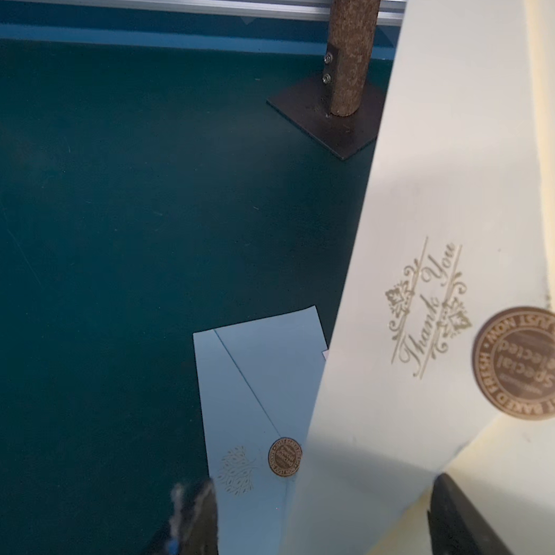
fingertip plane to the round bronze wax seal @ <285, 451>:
0.122 m
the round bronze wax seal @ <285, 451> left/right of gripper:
left
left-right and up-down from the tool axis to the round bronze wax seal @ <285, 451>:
0.028 m to the left and 0.140 m down
